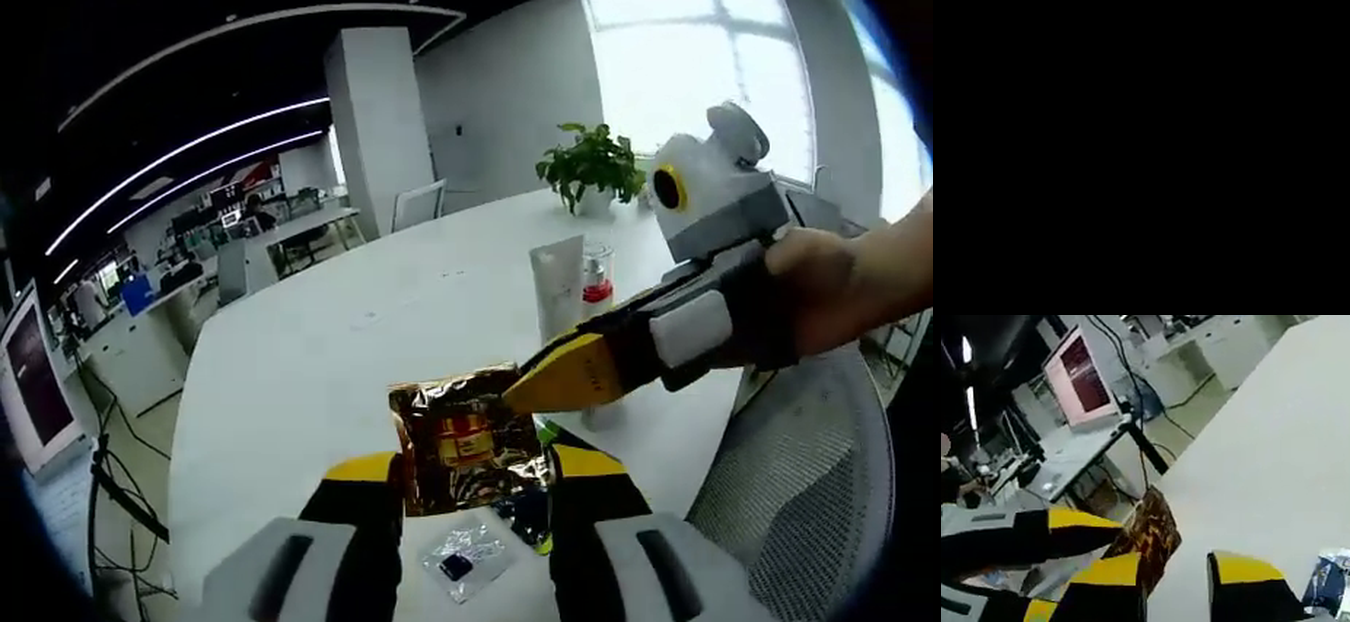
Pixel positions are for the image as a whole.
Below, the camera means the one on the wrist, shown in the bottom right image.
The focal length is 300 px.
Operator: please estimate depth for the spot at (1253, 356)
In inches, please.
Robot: 97.6
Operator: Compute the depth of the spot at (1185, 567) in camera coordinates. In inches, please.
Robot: 14.5
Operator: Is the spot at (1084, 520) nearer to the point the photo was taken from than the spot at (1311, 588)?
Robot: Yes
